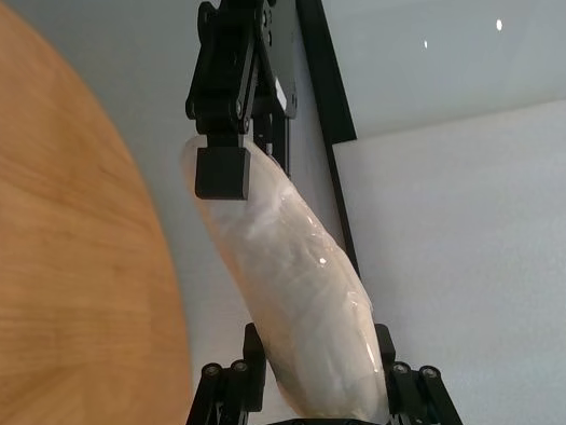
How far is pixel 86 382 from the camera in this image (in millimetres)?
350

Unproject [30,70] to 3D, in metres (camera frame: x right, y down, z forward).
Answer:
(-0.212, -0.119, 0.362)

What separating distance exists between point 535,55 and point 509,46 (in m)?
0.04

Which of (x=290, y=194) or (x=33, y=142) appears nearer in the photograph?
(x=290, y=194)

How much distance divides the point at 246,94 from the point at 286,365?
0.310 feet

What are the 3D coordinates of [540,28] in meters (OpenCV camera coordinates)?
(0.455, -0.324, 0.747)

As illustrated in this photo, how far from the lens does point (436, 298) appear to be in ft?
1.81

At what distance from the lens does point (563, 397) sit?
471mm

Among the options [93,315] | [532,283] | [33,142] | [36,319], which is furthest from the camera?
[532,283]

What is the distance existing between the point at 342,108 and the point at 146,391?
53.7cm

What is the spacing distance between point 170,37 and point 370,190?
0.56 meters

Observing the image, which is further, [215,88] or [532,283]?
[532,283]

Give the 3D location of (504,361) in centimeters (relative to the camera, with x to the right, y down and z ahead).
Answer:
(26.7, 18.0, 50.0)

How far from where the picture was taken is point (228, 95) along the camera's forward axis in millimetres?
144

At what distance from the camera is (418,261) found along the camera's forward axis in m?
0.58

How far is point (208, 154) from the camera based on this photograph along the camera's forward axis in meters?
0.15

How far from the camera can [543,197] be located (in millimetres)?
586

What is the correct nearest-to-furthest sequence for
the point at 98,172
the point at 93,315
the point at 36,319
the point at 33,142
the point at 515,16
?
the point at 36,319
the point at 33,142
the point at 93,315
the point at 98,172
the point at 515,16

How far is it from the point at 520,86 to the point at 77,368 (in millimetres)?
749

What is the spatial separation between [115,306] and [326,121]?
1.535ft

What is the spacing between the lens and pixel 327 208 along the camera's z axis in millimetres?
663

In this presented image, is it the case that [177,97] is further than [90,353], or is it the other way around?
[177,97]

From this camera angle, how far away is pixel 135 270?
0.48 metres
